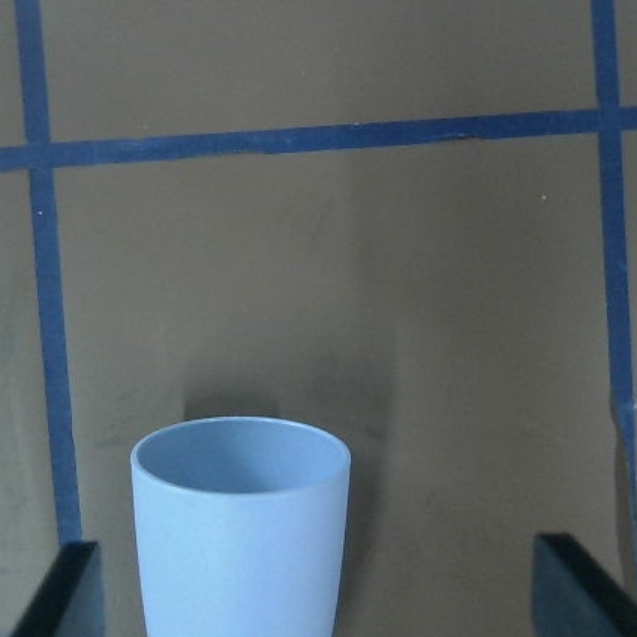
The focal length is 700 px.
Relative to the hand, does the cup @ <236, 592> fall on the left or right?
left
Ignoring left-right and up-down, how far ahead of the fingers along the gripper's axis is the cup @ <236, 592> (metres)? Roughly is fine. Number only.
0.06
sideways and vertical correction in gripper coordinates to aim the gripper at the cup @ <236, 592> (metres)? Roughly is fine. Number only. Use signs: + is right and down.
-0.02, 0.04
